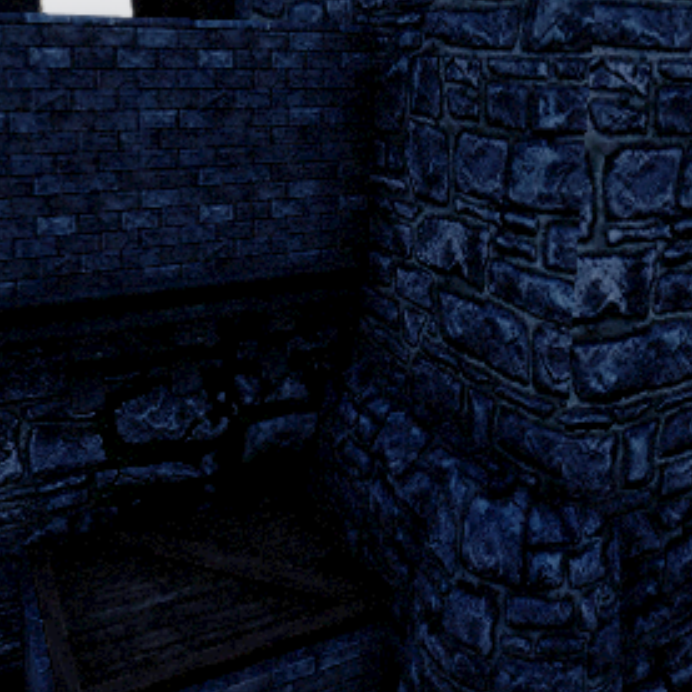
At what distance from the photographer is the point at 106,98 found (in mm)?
6866

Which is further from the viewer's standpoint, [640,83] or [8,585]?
[8,585]

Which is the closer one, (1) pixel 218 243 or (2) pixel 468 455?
(2) pixel 468 455

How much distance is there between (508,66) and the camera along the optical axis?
20.2ft

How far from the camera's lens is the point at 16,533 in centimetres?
844

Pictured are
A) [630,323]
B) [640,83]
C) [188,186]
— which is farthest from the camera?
[188,186]

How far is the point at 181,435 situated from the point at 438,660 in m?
3.58

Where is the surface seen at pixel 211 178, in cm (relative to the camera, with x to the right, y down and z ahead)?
(-131, -165, 758)

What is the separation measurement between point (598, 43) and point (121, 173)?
14.0 ft

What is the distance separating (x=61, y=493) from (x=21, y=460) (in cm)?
56

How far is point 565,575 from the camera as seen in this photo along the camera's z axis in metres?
6.48

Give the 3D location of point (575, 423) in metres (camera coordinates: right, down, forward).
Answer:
(1.80, 0.54, 6.55)

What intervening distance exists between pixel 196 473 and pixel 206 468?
12 centimetres

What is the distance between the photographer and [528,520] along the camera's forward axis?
6633 mm

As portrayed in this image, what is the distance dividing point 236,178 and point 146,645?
4.20 m

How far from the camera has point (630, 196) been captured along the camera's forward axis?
19.6 feet

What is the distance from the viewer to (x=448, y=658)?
6.74 meters

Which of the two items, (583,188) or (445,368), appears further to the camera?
(445,368)

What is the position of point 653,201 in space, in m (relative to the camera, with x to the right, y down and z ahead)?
(2.36, -1.14, 6.09)

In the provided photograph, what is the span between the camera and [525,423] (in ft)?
22.3

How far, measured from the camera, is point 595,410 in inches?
257

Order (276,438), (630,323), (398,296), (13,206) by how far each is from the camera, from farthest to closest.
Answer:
(276,438) → (398,296) → (13,206) → (630,323)

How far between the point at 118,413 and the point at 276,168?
3018 mm
